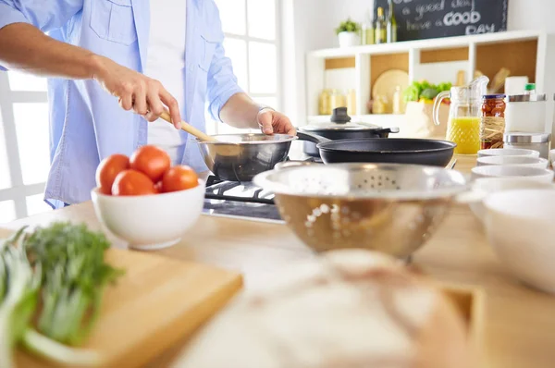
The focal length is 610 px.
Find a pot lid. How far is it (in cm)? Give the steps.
Pixel: (339, 127)
Opposite edges: (300, 128), (380, 127)
Size in the image = √((380 − 300)² + (128 − 127)²) = 80 px
Physical size ≈ 22.8 cm
Depth = focal length × physical size ÷ size in the image = 610 × 22.8 ÷ 80 = 173.8 cm
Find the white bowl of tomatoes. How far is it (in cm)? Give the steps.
Pixel: (147, 198)
Opposite edges: (96, 181), (199, 214)
Size in the image = √((199 − 96)² + (214 − 181)²) = 108 px
Physical size ≈ 15.4 cm
Depth = focal length × physical size ÷ size in the image = 610 × 15.4 ÷ 108 = 87.0 cm
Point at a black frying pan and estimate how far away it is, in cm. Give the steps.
Pixel: (384, 151)
Opposite edges: (297, 134), (452, 153)
Size in the image = √((452 − 297)² + (153 − 134)²) = 156 px
Physical size ≈ 29.4 cm
Depth = focal length × physical size ÷ size in the image = 610 × 29.4 ÷ 156 = 115.0 cm
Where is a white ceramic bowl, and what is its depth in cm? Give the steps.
Pixel: (150, 216)
Opposite edges: (99, 219), (202, 211)
Size in the image = √((202 − 99)² + (219 − 211)²) = 103 px
Physical size ≈ 14.5 cm
Depth = focal length × physical size ÷ size in the image = 610 × 14.5 ÷ 103 = 85.9 cm
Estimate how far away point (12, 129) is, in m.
2.057
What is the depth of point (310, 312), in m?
0.527
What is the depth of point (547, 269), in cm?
68.5
